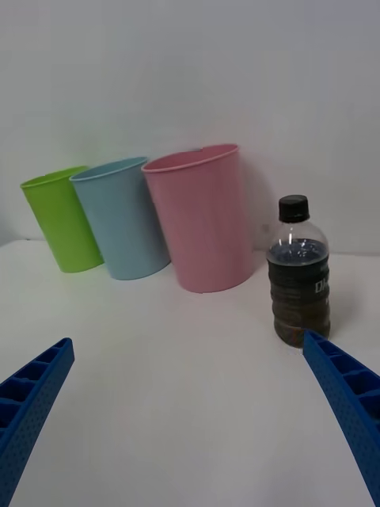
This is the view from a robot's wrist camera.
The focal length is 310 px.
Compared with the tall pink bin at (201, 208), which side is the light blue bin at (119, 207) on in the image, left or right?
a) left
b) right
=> a
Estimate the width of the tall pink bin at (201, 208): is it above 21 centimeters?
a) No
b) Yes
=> a
